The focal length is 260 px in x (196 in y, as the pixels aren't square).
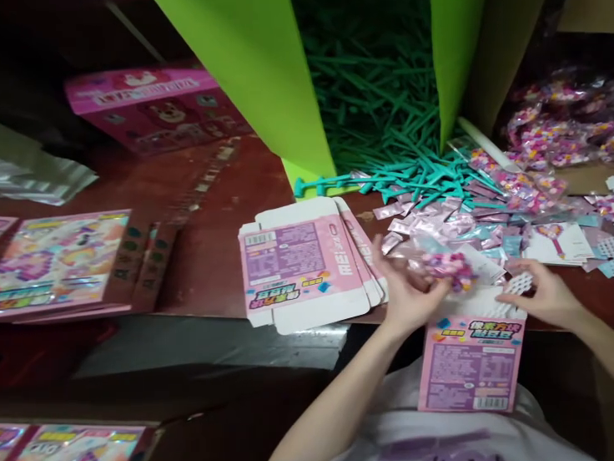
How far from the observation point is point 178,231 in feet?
1.978

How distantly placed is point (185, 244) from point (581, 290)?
68.2 cm

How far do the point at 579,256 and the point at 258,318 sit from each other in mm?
509

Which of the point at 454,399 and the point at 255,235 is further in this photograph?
the point at 255,235

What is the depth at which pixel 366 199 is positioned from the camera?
1.689ft

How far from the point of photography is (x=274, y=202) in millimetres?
576

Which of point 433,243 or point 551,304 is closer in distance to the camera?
point 551,304

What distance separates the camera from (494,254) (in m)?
0.354

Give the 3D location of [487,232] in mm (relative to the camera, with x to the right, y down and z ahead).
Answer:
(277, 1, 364)

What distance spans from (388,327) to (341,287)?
0.471 feet

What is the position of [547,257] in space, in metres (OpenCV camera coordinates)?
(0.358, 0.054, 0.310)

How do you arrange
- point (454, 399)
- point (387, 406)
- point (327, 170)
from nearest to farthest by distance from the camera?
1. point (454, 399)
2. point (387, 406)
3. point (327, 170)

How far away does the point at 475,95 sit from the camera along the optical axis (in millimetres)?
482

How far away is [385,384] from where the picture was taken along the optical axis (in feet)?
1.277

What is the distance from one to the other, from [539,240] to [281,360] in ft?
3.455

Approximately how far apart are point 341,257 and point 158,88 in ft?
1.652

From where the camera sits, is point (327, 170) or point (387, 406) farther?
point (327, 170)

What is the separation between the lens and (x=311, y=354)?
103.7 cm

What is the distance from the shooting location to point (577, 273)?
29.9 centimetres

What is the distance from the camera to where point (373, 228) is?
0.479m

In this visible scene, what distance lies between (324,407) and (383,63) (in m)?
0.703

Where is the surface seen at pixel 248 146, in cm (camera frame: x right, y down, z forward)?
(-10.8, -23.3, 68.9)

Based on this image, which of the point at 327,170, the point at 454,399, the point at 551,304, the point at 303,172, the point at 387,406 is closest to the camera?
the point at 551,304
